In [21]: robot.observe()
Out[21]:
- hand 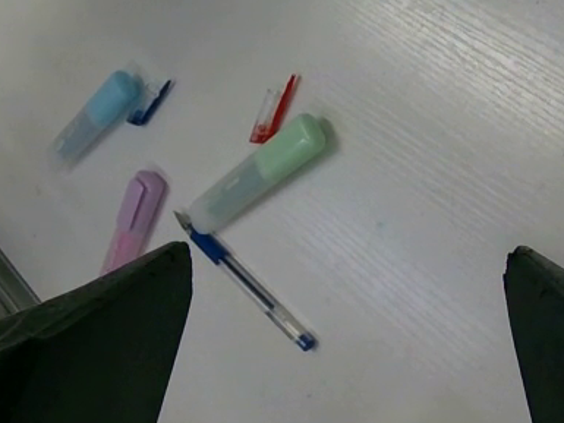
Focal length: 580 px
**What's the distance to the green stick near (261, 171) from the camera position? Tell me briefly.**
The depth of the green stick near (261, 171) is 345 mm.

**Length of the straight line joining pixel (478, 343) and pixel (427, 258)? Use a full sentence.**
A straight line from pixel (478, 343) to pixel (427, 258) would be 50 mm long.

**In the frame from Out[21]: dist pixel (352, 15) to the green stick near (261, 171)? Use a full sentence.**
The real-world distance between pixel (352, 15) and the green stick near (261, 171) is approximately 104 mm.

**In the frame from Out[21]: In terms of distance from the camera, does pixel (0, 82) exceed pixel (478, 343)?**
yes

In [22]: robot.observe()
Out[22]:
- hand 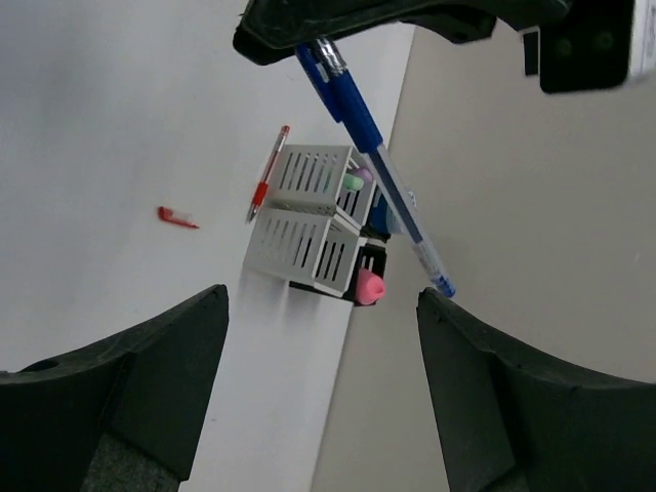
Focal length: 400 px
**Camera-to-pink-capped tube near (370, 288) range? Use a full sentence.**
The distance from the camera to the pink-capped tube near (370, 288) is 520 mm.

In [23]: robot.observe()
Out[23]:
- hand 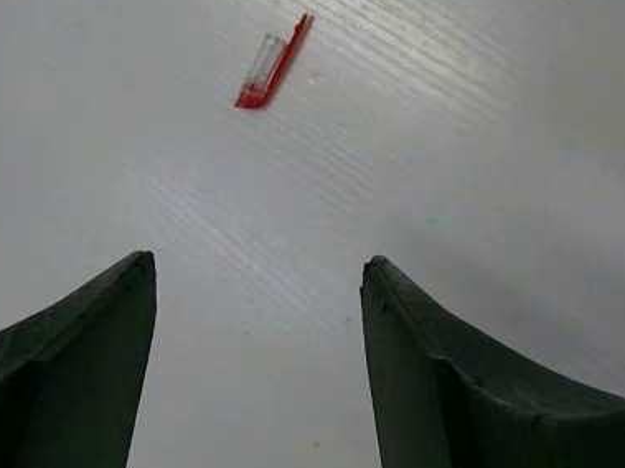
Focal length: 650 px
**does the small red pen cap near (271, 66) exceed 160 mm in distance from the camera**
yes

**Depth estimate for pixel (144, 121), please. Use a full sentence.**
From the viewpoint of this photo, pixel (144, 121) is 311 mm away.

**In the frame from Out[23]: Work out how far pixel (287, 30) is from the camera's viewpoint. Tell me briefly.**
From the lens, pixel (287, 30) is about 277 mm away.

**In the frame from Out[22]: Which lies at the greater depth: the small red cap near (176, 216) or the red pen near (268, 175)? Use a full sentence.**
Comparing the red pen near (268, 175) and the small red cap near (176, 216), the more distant object is the red pen.

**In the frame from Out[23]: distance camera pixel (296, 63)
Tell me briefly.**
Pixel (296, 63) appears at a camera distance of 279 mm.

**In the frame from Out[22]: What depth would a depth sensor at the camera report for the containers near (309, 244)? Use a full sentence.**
Judging by eye, the containers near (309, 244) are 451 mm from the camera.

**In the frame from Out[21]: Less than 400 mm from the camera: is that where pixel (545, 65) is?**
yes

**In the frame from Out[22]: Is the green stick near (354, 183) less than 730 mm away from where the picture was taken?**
yes

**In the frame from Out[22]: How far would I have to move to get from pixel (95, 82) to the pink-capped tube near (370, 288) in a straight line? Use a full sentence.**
From pixel (95, 82) to the pink-capped tube near (370, 288) it is 362 mm.

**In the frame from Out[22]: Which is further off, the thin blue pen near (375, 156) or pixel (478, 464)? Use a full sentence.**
Checking the thin blue pen near (375, 156) against pixel (478, 464), the farther from the camera turns out to be the thin blue pen near (375, 156).

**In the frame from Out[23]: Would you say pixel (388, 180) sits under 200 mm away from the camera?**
no

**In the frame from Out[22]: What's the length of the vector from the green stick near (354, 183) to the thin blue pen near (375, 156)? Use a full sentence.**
Taking depth into account, the green stick near (354, 183) and the thin blue pen near (375, 156) are 317 mm apart.

